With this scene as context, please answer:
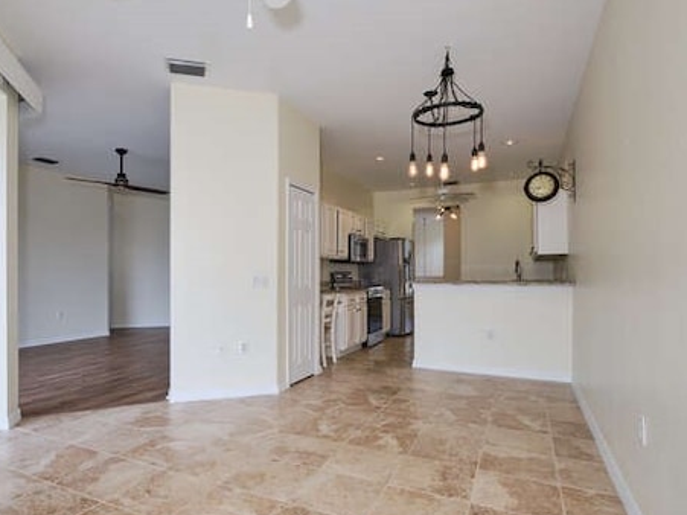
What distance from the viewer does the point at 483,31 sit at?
3.23 m

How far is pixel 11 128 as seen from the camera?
10.6ft

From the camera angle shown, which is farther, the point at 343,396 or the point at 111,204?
the point at 111,204

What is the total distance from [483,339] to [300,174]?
9.37 ft

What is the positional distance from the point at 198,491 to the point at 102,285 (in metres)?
6.59

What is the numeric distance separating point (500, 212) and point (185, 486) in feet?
24.6

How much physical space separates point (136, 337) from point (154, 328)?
4.40 feet

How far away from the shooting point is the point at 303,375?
16.2ft

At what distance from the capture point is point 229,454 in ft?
9.42

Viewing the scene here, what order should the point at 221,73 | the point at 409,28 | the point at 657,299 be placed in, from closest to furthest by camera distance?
the point at 657,299
the point at 409,28
the point at 221,73

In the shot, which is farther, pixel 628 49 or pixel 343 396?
pixel 343 396

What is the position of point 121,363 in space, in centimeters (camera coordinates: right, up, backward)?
(-290, -137, -566)

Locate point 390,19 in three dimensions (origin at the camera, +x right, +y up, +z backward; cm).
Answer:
(30, 157, -301)

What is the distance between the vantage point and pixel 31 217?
6.71m

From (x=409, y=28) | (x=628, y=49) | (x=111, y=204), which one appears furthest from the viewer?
(x=111, y=204)

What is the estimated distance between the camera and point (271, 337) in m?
4.32

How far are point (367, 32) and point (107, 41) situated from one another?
190cm

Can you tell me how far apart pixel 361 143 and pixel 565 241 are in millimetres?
2715

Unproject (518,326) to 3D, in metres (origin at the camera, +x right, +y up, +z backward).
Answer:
(1.94, -0.78, -5.35)

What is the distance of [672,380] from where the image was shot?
1791 mm

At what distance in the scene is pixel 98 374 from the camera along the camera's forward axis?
5047mm

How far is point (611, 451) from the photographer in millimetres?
2818

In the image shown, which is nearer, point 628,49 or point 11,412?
point 628,49
